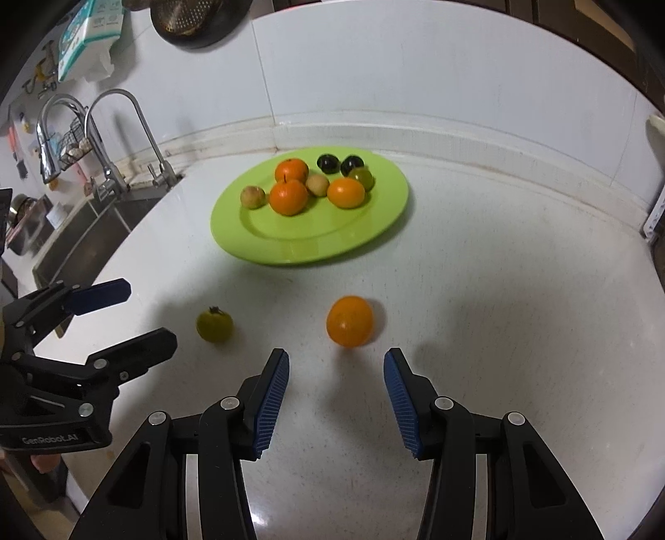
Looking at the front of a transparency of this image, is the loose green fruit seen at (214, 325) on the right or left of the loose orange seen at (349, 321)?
left
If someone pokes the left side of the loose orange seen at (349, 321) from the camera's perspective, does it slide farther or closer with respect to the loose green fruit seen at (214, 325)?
farther
